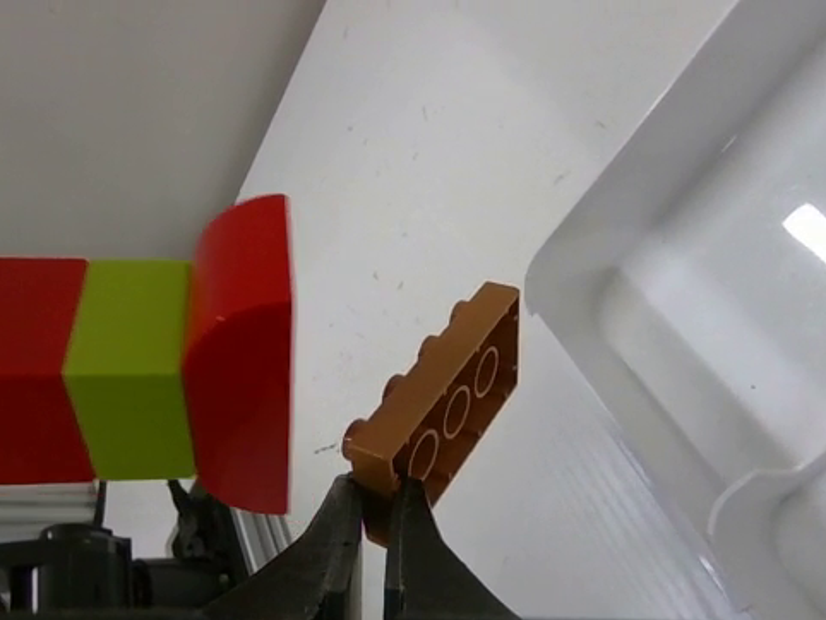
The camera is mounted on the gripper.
Left/right direction to push the lime green brick at 122,369 to the white moulded plastic tray at 739,286: right.
Pushing the lime green brick at 122,369 to the white moulded plastic tray at 739,286 moves it, in depth from the camera, farther
